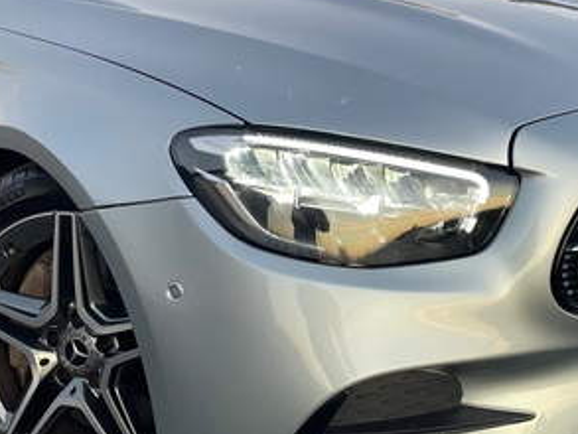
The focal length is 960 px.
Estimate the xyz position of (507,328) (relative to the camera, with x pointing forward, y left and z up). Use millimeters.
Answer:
(1407, -317, -160)

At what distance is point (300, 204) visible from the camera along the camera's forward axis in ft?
4.64

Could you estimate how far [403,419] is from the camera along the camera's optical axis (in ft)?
4.75

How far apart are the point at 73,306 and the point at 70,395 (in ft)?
0.57

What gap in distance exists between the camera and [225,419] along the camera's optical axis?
1.46 metres

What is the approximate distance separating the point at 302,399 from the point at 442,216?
13.1 inches

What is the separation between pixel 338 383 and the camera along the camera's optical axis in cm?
138

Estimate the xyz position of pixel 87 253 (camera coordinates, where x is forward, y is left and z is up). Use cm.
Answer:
(169, 35, -6)

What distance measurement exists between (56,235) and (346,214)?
0.58 meters

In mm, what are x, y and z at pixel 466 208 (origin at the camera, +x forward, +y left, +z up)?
(1402, -259, 14)

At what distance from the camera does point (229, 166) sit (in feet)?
4.74

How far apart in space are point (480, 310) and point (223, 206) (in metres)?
0.40

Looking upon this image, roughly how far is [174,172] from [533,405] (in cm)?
64

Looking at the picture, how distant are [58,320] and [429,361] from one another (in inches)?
29.6

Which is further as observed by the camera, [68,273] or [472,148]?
[68,273]

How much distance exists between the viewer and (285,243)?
141cm

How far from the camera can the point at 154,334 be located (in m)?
1.51

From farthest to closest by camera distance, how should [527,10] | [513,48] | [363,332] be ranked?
[527,10]
[513,48]
[363,332]

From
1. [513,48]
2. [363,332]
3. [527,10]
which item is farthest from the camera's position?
[527,10]

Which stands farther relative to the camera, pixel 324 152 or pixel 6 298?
pixel 6 298

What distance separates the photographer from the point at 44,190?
1.72m

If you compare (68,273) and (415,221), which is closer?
(415,221)

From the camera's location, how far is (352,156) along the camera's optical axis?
142 cm
